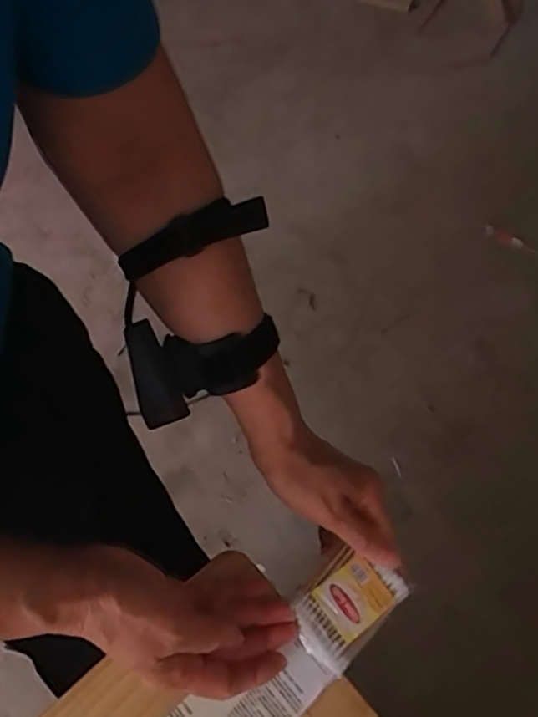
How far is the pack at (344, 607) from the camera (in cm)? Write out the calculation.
Endpoints: (396, 571), (320, 663)
Physical size ≈ 7.9 cm
Size in the image = √((396 - 320)² + (663 - 571)²) = 119 px
Focal length ≈ 570 px
Distance = focal length × physical size / size in the image = 570 × 7.9 / 119 = 37.8 cm
